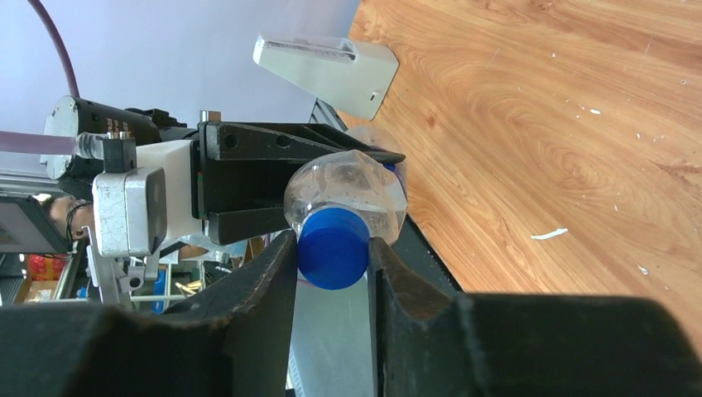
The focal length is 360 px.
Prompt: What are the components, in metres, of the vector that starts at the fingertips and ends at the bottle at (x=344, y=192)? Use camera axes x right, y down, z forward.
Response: [0.005, -0.020, 0.021]

